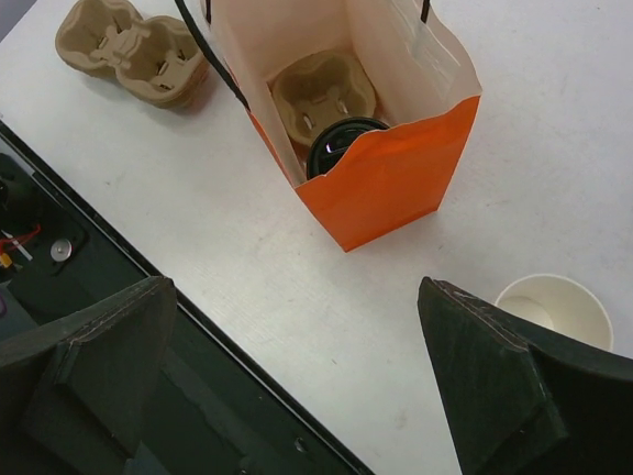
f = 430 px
Along the line the hand is pointing, how far ahead of the fingertips does the black lid lie, in inches? Reply in plain English.
The forward distance from the fingertips along the gripper's axis to the black lid is 8 inches.
How far should I advance the hand so its fingertips are level with the orange bag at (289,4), in inches? Reply in plain English.
The along-axis distance from the fingertips to the orange bag works out to 13 inches.
Whether the black lid is to the gripper's right.
Yes
